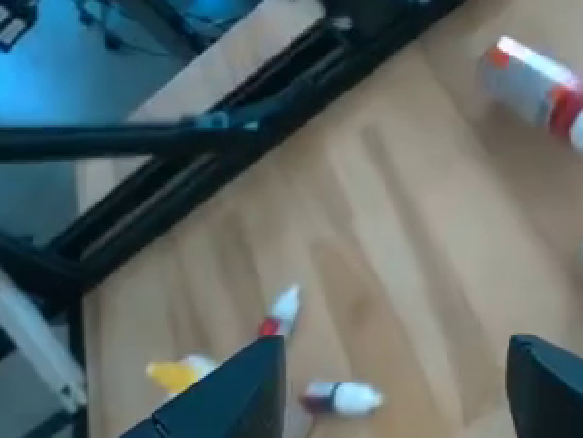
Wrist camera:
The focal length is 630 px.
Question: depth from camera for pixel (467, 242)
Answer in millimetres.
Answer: 375 mm

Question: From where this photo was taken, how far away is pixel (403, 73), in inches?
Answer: 19 in

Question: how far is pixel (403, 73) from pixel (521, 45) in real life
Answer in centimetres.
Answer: 11 cm

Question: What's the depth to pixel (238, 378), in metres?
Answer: 0.09 m

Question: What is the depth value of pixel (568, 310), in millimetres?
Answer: 318 mm

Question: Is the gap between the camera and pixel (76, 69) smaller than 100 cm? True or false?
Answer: False

